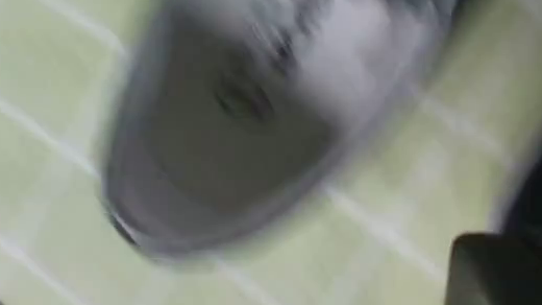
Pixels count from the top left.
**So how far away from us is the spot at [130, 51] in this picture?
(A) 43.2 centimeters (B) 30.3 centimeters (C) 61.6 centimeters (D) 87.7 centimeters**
B

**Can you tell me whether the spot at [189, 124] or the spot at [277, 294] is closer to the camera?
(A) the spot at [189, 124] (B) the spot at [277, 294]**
A

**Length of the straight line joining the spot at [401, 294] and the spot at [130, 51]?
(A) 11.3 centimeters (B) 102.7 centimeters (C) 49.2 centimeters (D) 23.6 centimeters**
A

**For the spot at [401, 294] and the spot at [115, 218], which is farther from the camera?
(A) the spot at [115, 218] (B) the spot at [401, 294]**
B

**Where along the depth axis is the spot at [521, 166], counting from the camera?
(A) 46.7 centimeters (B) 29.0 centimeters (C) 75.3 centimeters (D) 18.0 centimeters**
B

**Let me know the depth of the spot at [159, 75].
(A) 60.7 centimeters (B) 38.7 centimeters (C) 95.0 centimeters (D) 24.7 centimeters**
D

